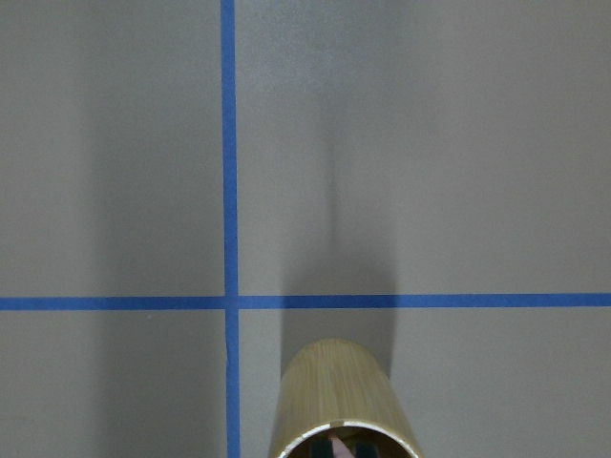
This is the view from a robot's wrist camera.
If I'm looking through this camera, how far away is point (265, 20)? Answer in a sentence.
Judging by eye, point (265, 20) is 317 millimeters from the camera.
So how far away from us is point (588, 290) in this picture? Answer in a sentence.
From the viewpoint of this photo, point (588, 290) is 327 millimeters away.
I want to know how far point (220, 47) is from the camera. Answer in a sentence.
The camera is separated from point (220, 47) by 319 millimeters.
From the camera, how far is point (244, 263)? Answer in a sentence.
Point (244, 263) is at a depth of 329 millimeters.
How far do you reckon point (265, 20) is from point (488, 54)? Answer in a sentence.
Point (265, 20) and point (488, 54) sit about 162 millimeters from each other.
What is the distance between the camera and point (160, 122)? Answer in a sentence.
From the lens, point (160, 122) is about 323 millimeters away.
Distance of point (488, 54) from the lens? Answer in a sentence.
Along the camera's viewing axis, point (488, 54) is 317 millimeters out.
